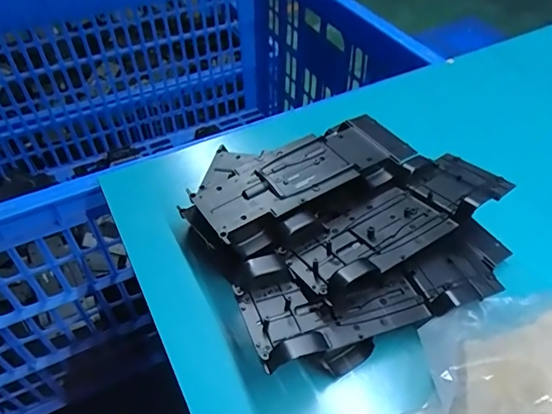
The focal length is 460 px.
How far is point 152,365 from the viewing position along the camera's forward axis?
0.785 metres

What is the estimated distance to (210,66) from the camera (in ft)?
3.635

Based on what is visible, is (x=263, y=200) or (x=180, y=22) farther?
(x=180, y=22)

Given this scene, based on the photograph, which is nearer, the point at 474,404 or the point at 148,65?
the point at 474,404

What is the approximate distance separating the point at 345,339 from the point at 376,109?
0.364m

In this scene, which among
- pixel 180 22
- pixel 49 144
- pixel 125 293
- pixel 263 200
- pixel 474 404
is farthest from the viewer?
pixel 49 144

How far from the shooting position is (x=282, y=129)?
1.745 feet

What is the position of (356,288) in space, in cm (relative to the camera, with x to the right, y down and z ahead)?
(5.9, 6.0, 34.1)

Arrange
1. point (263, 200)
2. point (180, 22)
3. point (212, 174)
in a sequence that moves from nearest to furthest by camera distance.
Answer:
point (263, 200) → point (212, 174) → point (180, 22)

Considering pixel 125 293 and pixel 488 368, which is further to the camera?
pixel 125 293

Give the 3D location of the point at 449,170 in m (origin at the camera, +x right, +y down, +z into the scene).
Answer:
(0.152, -0.032, 0.404)

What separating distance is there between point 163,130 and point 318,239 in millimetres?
899

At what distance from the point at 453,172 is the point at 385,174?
0.188 ft

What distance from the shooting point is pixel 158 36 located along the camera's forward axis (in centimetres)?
101.2

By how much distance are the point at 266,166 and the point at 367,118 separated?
119 millimetres

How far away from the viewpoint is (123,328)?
68.3 cm

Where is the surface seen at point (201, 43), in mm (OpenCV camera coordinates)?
(-168, -367, 1033)

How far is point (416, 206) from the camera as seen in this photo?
0.382m

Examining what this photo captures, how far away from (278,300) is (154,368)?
548 mm

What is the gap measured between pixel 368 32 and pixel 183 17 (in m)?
0.438

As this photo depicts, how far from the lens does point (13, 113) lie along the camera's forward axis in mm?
977

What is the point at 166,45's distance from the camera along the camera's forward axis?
97.4 cm

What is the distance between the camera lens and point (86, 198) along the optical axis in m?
0.503
